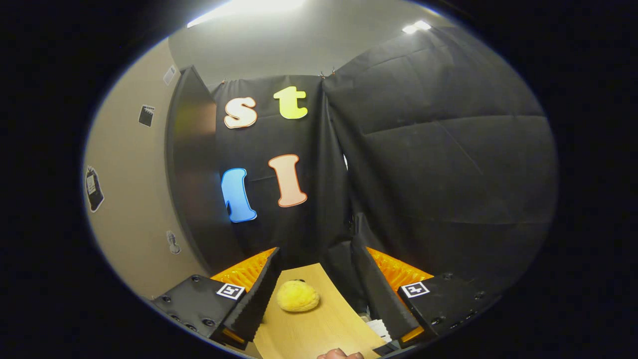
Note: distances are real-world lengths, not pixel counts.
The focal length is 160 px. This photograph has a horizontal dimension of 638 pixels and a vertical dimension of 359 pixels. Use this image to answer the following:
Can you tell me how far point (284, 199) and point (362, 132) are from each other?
517mm

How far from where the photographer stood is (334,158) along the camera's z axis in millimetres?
793

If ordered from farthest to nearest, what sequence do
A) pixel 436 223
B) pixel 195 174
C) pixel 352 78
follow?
1. pixel 352 78
2. pixel 436 223
3. pixel 195 174

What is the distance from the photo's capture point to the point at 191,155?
272mm

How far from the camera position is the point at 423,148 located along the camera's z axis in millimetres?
411

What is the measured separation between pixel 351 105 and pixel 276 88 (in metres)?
0.477

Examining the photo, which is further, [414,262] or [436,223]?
[414,262]

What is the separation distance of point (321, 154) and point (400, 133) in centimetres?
44.9

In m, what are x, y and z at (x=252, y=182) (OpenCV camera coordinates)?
(-0.332, -0.005, 0.732)

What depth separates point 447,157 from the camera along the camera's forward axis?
0.344 meters

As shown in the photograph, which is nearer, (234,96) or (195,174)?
(195,174)

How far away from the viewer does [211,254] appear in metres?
0.263

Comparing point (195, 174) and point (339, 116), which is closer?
point (195, 174)

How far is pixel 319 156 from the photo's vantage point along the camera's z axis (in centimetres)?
83.5

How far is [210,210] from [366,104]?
0.698 metres

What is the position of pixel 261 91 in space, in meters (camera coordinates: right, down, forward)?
(-0.339, -0.596, 0.726)

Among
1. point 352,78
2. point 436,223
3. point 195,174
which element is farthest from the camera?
point 352,78

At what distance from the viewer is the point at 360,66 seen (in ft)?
1.760

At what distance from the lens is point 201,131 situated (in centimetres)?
32.4

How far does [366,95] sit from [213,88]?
2.693 feet

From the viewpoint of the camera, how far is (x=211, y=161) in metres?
0.401

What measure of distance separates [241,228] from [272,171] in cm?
36.7

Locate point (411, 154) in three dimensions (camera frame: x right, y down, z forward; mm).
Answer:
(298, -107, 453)
